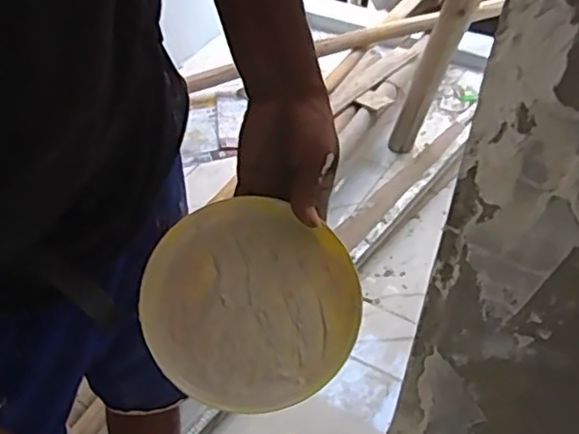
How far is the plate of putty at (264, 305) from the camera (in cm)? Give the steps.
Endpoints: (138, 305), (362, 305)
Physical span ≈ 18.6 cm
Span in pixels = 362 − 138 = 224 px
Focal length ≈ 620 px
Distance = focal length × physical span ÷ span in pixels = 620 × 18.6 ÷ 224 = 51.5 cm
